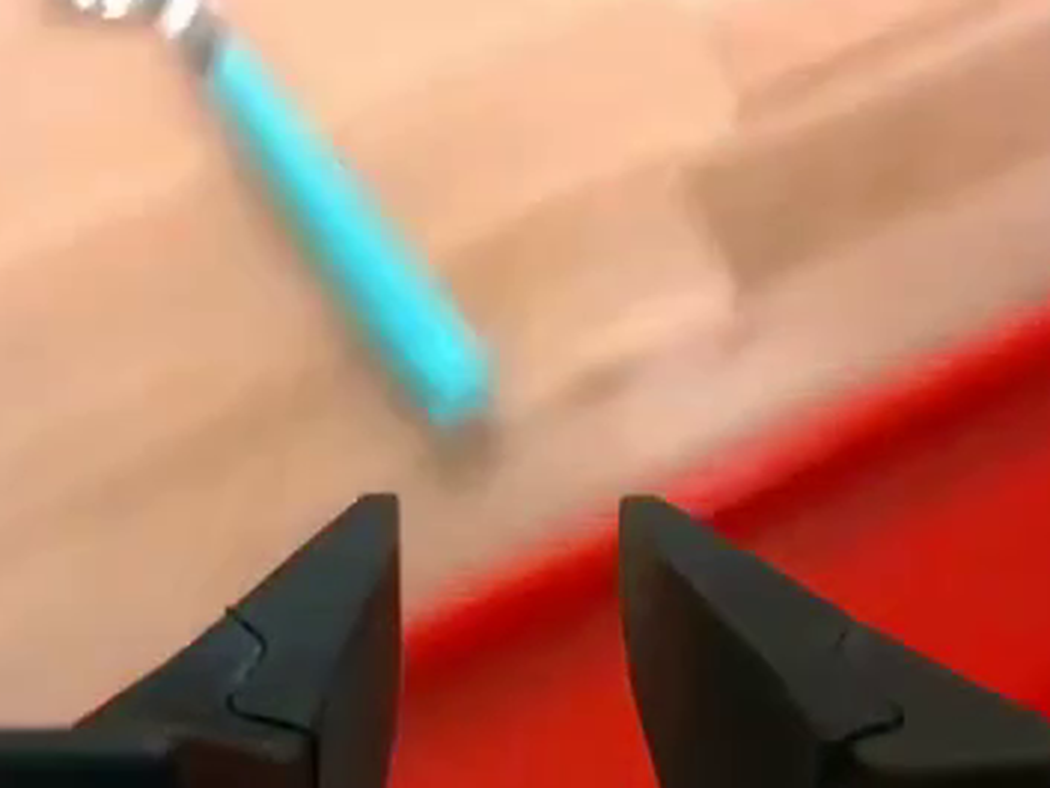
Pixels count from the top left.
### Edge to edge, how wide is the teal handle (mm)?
approx. 20 mm

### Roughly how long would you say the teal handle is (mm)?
approx. 120 mm

